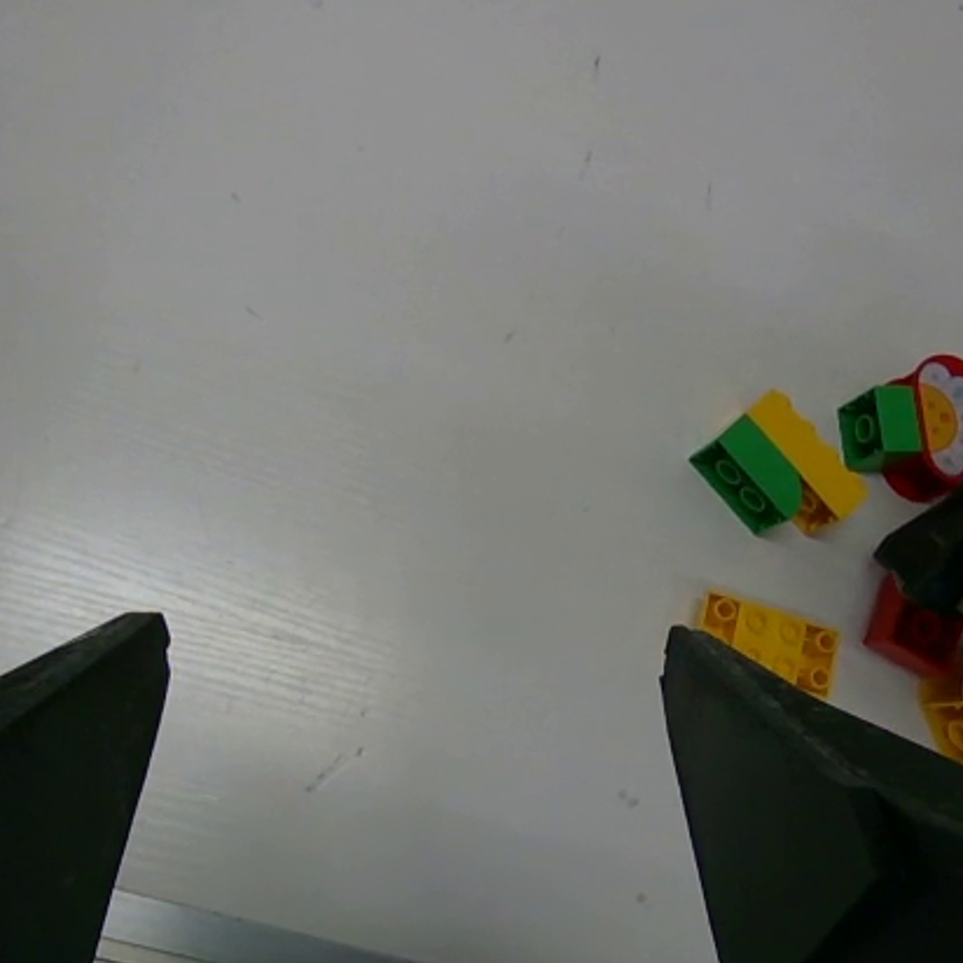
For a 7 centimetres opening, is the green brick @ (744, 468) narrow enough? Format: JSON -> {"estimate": true}
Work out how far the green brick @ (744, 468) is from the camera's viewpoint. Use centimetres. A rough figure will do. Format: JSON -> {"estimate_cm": 39}
